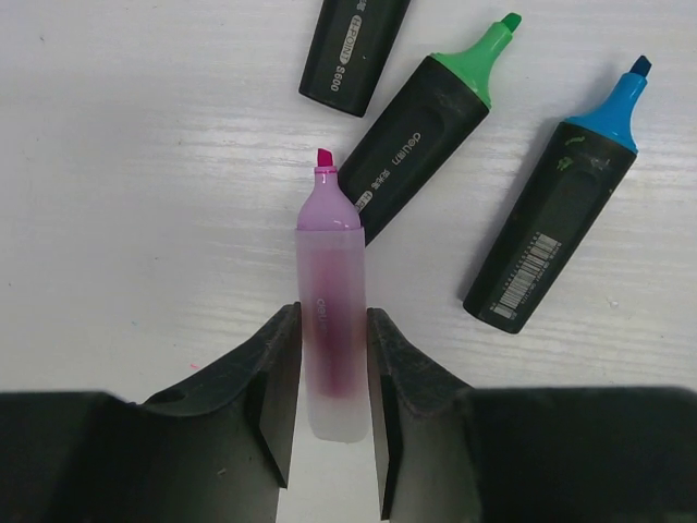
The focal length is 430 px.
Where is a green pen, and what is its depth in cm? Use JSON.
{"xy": [441, 104], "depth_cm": 13.5}
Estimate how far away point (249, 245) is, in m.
0.166
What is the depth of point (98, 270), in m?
0.173
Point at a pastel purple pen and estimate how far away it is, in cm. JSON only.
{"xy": [330, 236], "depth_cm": 13.2}
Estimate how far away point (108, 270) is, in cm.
17.3
